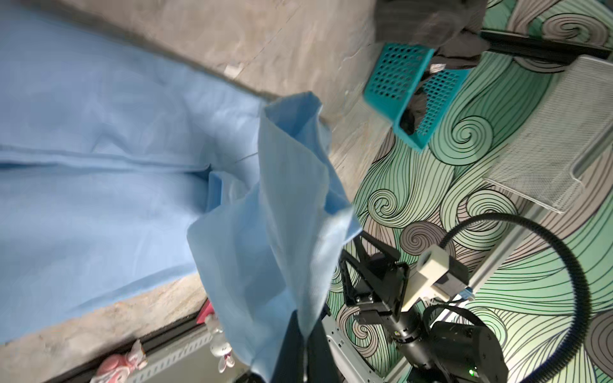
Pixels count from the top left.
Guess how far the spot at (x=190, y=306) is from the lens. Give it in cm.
39.6 cm.
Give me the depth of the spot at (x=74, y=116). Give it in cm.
15.9 cm.
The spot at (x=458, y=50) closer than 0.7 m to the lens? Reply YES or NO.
YES.
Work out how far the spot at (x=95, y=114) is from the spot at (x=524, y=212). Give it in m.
0.832 m.
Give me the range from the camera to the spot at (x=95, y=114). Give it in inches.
6.6 in.
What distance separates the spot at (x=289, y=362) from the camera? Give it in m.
0.064 m.
